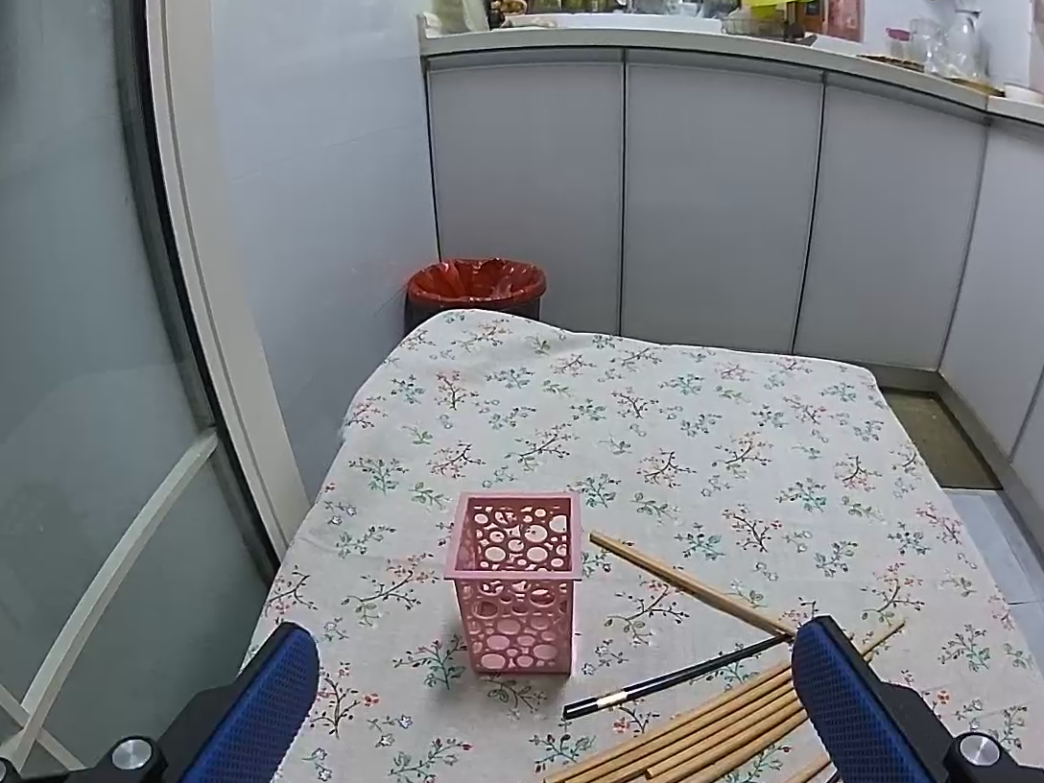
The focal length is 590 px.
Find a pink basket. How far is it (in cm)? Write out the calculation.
Pixel: (516, 551)
Edges: (512, 494), (514, 671)
Span in pixels = √((514 − 512)² + (671 − 494)²) = 177 px
True span ≈ 11.7 cm
Depth = focal length × true span / span in pixels = 590 × 11.7 / 177 = 39.0 cm
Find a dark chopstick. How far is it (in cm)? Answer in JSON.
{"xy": [740, 654], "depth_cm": 38.4}
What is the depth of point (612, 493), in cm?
52.9
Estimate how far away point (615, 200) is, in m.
1.108
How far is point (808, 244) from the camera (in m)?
1.105
